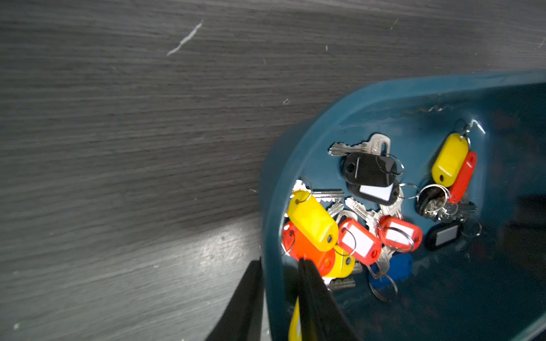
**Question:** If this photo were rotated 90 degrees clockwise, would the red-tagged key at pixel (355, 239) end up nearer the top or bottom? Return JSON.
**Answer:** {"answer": "bottom"}

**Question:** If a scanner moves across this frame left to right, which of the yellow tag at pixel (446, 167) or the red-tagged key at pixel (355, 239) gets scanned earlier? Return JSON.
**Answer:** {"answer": "the red-tagged key"}

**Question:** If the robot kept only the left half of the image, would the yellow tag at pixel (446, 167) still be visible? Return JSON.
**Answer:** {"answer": "no"}

